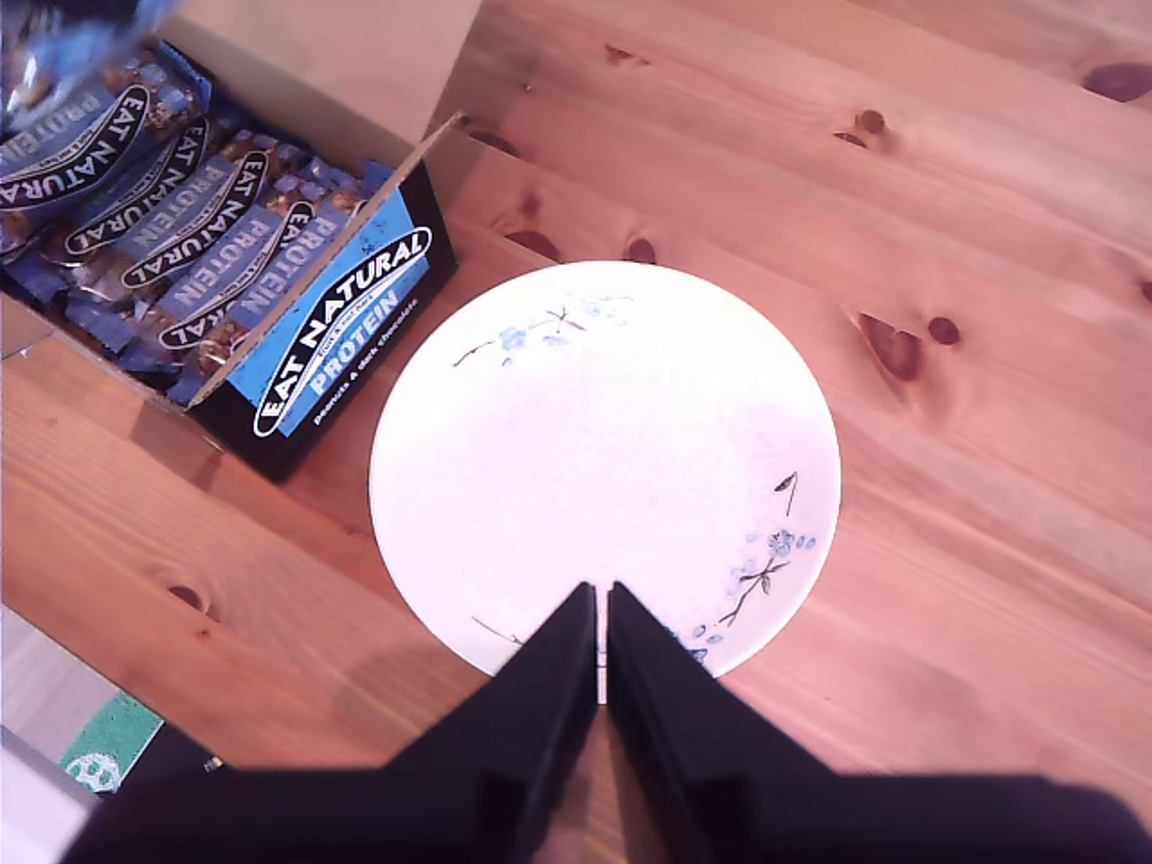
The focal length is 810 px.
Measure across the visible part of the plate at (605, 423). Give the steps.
Actual size ≈ 19.3 cm
Opposite edges: (371, 465), (839, 469)
Size in the image = √((839 - 371)² + (469 - 465)²) = 468 px
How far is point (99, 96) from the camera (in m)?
0.39
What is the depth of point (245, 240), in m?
0.38
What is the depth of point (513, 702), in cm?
9.1
